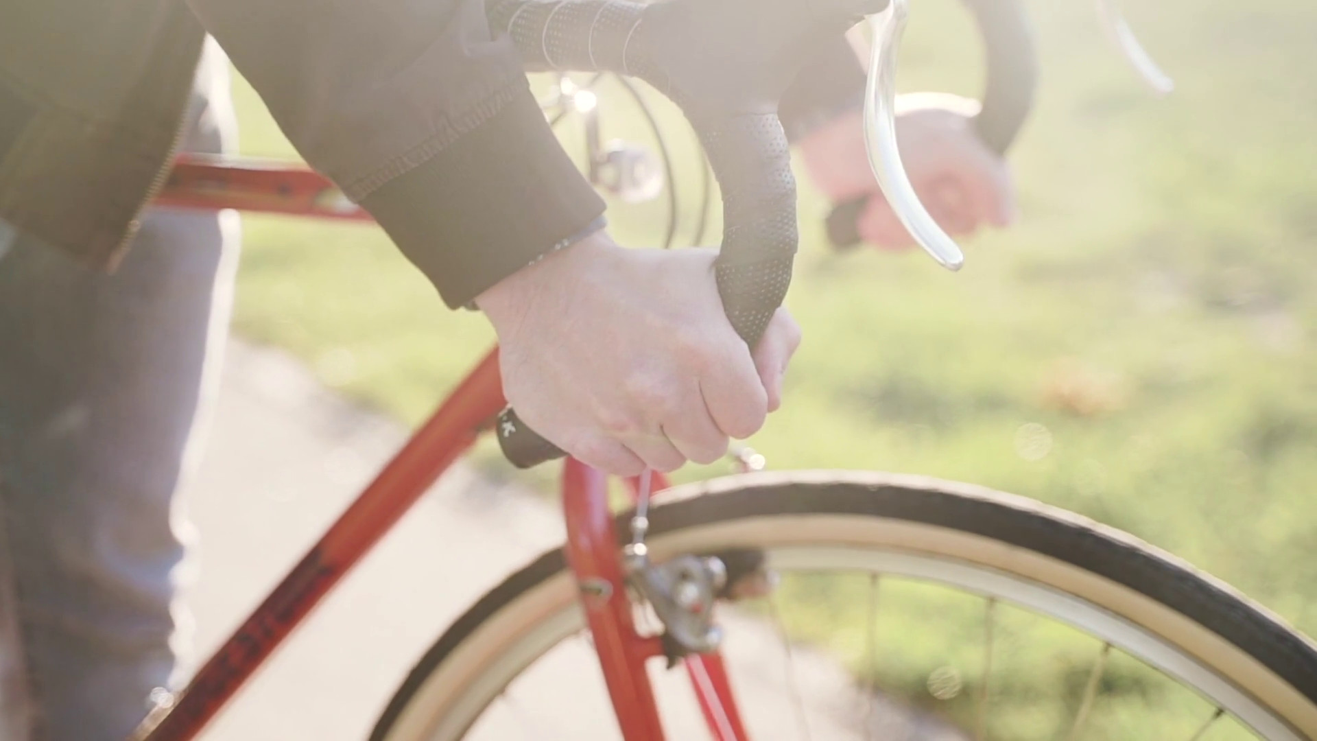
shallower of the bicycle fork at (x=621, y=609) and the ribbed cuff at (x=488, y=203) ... the ribbed cuff
